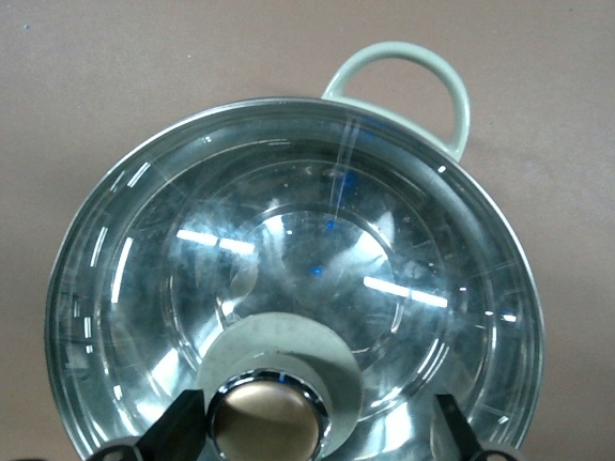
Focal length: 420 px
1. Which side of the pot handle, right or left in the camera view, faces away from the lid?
right
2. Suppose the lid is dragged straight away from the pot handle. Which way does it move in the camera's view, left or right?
left
